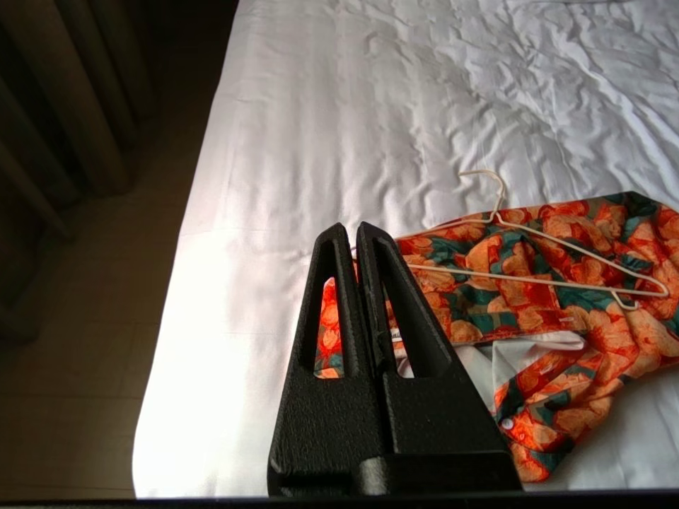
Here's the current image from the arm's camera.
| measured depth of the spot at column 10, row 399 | 109.9 centimeters |
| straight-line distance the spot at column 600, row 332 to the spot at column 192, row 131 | 151.0 centimeters |
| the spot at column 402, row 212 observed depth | 69.3 centimeters |
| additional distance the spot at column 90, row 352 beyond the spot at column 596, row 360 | 68.0 centimeters |
